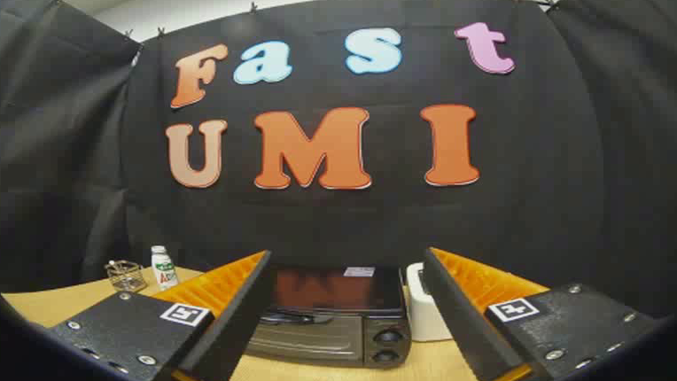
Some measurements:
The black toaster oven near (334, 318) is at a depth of 341mm.
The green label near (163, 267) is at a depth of 607mm.
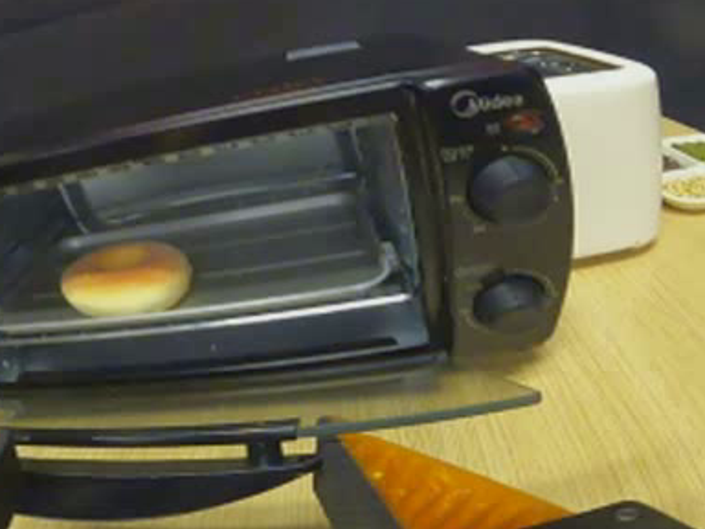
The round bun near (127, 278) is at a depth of 322mm.
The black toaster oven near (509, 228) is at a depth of 253mm.
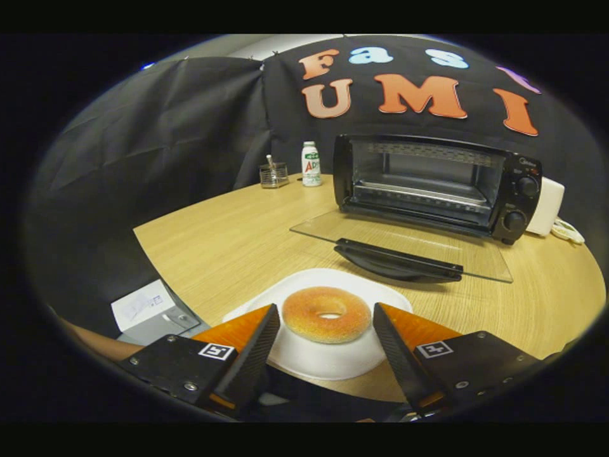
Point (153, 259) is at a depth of 348mm.
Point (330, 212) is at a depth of 446mm.
